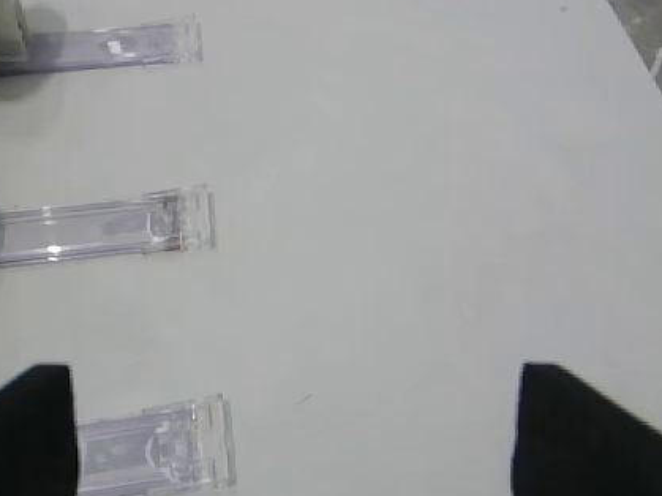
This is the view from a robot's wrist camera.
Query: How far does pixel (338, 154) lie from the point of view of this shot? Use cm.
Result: 43.7 centimeters
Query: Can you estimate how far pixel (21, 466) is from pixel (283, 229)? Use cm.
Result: 30.8 centimeters
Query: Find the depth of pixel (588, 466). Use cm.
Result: 9.7 centimeters
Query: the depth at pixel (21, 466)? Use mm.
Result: 98 millimeters
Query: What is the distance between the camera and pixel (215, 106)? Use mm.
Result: 457 millimeters
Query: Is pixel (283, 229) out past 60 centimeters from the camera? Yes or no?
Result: no
